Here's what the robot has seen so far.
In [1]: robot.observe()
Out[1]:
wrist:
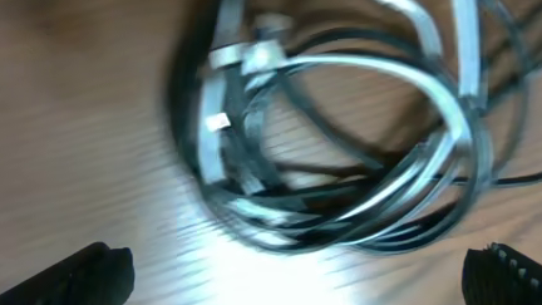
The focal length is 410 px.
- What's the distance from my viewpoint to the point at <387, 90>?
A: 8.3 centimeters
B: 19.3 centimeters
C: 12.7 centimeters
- B: 19.3 centimeters
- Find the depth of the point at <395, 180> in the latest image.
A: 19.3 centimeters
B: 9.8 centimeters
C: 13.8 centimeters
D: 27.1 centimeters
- A: 19.3 centimeters
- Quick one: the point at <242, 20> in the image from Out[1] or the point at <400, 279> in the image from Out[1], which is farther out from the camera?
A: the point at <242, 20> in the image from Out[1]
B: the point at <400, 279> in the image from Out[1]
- B: the point at <400, 279> in the image from Out[1]
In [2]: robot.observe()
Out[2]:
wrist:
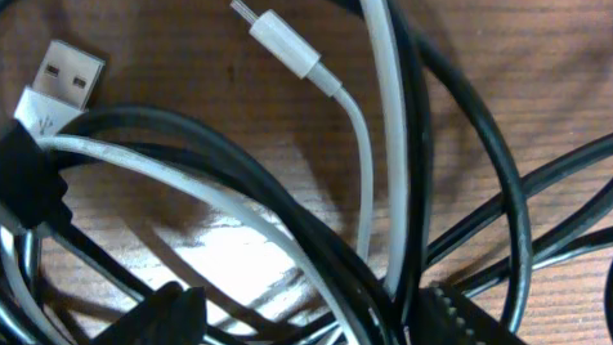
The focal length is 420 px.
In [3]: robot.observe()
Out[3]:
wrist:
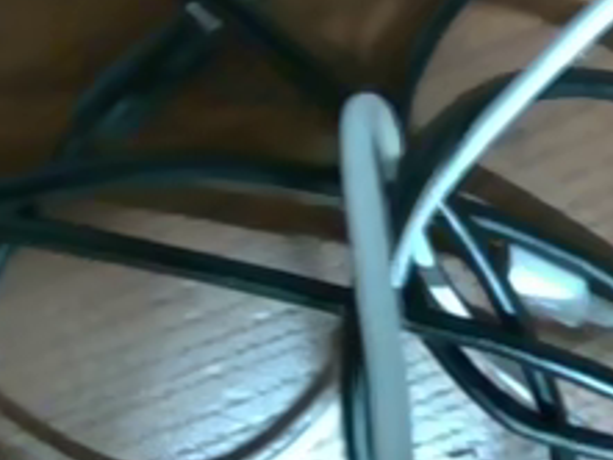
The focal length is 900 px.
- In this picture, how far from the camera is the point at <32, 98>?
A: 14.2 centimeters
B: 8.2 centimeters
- A: 14.2 centimeters
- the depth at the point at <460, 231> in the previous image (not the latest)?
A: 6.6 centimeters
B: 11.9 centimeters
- B: 11.9 centimeters
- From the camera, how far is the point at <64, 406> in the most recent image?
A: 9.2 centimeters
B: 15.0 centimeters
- B: 15.0 centimeters
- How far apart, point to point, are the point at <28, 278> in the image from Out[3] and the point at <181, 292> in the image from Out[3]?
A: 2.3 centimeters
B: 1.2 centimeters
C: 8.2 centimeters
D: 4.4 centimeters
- A: 2.3 centimeters
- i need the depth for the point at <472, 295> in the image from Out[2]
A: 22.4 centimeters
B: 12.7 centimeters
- B: 12.7 centimeters
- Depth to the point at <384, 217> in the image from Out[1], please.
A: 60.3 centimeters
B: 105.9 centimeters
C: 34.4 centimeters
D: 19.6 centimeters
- D: 19.6 centimeters
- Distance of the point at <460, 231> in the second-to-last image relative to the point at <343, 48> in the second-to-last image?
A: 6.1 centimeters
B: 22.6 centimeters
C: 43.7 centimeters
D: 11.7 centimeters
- A: 6.1 centimeters
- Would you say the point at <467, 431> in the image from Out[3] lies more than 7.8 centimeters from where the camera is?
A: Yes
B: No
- A: Yes
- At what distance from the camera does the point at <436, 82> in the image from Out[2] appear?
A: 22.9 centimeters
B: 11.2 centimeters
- B: 11.2 centimeters
